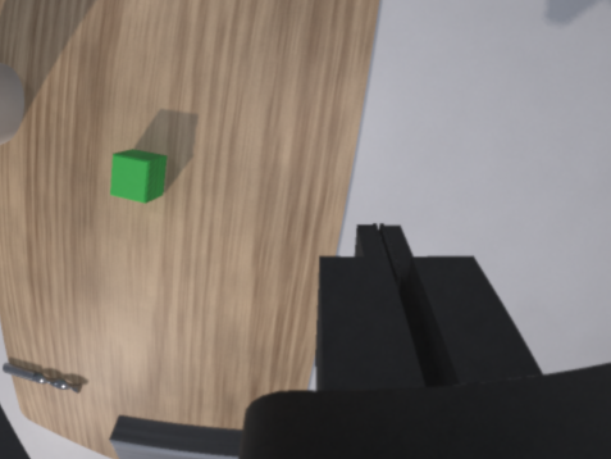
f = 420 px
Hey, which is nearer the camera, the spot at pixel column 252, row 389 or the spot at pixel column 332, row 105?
spot at pixel column 332, row 105
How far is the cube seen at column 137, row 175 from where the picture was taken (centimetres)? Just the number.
19.5
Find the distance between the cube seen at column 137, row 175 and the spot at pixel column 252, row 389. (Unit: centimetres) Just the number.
14.7
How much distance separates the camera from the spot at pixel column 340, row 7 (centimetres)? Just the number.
18.1
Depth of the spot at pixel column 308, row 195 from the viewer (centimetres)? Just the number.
21.0
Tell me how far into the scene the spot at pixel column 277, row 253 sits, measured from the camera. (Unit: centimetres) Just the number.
22.1
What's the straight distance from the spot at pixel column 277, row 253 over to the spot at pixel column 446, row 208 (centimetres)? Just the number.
9.0
